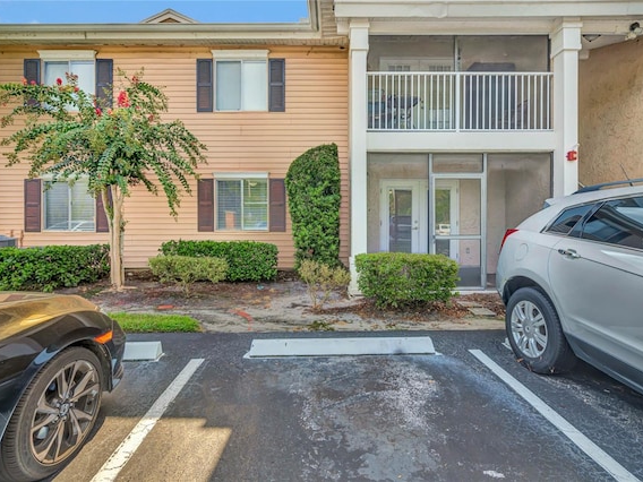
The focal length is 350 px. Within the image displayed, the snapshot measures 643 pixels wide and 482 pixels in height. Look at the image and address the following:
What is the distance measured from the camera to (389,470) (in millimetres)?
2074

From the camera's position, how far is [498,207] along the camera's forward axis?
27.1 ft

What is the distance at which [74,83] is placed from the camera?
22.7ft

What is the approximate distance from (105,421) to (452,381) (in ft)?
9.35

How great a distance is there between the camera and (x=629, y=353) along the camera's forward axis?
2.46m

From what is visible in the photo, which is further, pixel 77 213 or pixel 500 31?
pixel 77 213

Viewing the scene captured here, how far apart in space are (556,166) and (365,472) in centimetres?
711

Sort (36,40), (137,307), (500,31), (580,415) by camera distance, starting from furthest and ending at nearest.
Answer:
(36,40)
(500,31)
(137,307)
(580,415)

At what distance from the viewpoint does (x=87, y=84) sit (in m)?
8.85

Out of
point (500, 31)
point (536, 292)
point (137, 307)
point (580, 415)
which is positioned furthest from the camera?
point (500, 31)

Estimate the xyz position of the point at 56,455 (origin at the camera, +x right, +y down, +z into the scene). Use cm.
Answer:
(-154, 124, 203)

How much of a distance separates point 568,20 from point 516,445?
766 cm

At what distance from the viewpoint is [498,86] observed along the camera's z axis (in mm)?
7639

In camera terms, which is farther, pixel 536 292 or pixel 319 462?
pixel 536 292

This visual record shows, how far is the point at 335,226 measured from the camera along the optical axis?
7321mm

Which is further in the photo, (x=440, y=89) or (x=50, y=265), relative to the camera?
(x=440, y=89)

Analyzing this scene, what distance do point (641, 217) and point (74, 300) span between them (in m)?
4.29

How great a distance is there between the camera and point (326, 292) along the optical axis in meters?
5.65

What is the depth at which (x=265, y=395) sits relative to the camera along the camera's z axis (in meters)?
2.97

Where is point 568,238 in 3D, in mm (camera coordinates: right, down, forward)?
(2266, -26, 3225)

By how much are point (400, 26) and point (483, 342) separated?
19.5ft

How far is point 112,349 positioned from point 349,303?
3.98 metres

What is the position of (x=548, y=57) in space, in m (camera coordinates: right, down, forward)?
(4.70, -3.81, 7.29)
